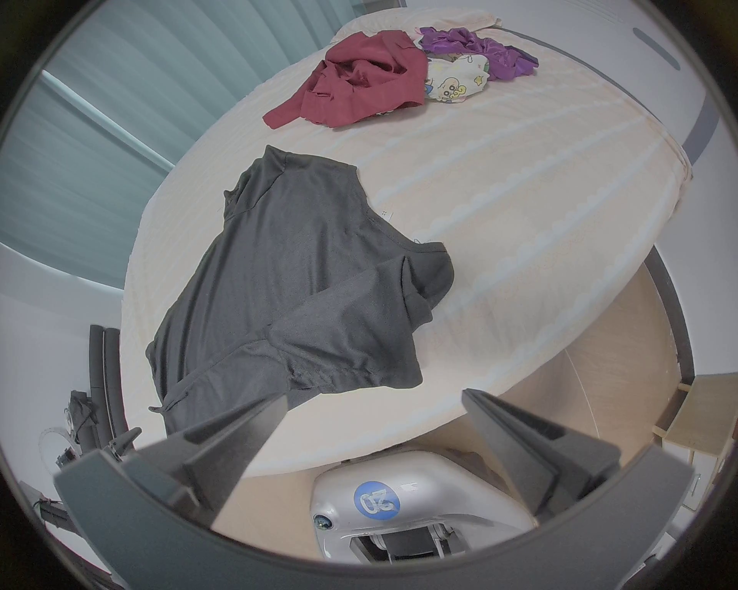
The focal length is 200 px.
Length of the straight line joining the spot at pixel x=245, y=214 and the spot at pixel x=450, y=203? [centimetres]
31.7 cm.
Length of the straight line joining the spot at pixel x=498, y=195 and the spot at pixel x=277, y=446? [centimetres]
39.6 cm.
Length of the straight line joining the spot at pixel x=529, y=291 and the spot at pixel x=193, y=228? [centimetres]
63.5 cm.
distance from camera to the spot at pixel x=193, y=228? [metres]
0.370 m.
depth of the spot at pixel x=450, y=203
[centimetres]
20.3 cm.
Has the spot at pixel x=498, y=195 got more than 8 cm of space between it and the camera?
Yes.
